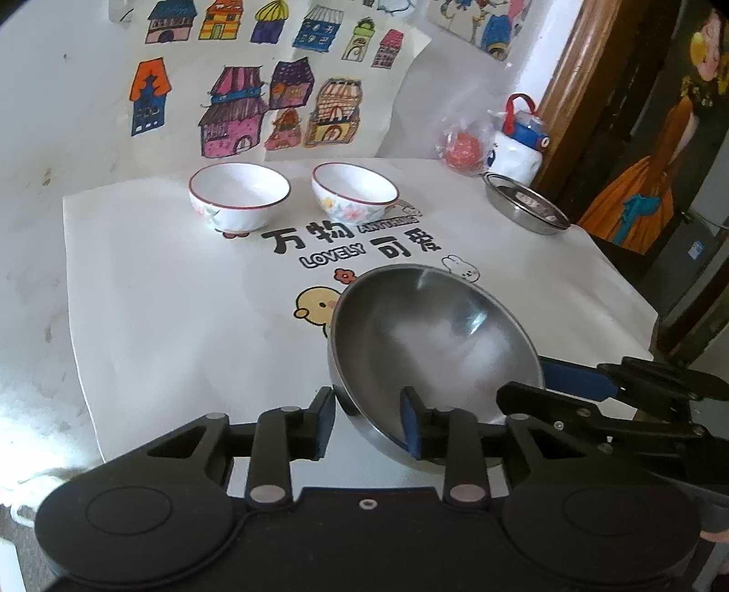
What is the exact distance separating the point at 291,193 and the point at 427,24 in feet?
1.088

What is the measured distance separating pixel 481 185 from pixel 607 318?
1.057ft

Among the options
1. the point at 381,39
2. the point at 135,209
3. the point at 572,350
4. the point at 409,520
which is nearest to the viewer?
the point at 409,520

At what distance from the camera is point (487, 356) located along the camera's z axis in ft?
0.642

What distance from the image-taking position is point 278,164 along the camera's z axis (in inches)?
15.15

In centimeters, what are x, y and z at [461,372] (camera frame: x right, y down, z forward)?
(5.5, 3.4, 19.3)

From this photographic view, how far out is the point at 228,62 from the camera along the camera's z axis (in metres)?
0.258

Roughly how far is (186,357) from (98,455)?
8.0 cm

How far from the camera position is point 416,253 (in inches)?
12.87

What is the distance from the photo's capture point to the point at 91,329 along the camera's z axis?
0.165 meters

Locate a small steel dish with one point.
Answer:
(523, 206)

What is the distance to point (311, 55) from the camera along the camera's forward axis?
1.014 ft

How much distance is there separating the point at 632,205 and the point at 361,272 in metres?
1.113

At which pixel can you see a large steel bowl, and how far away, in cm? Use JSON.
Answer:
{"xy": [432, 336], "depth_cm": 20.0}

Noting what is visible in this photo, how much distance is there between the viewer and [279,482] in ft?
0.207

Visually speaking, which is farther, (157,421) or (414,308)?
(414,308)

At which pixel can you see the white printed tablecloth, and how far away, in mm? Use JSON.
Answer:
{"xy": [182, 295], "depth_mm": 208}

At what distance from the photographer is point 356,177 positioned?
35.0cm

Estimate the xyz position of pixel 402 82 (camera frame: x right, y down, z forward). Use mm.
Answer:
(51, -342, 416)

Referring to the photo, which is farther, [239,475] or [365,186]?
[365,186]
